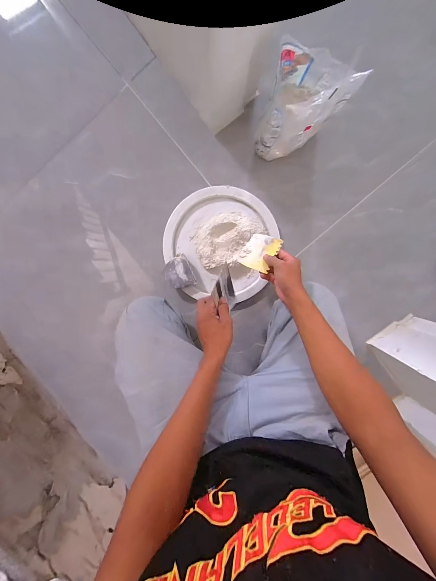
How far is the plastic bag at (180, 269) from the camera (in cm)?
61.4
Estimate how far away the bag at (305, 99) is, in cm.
49.0
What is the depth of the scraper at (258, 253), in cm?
54.6
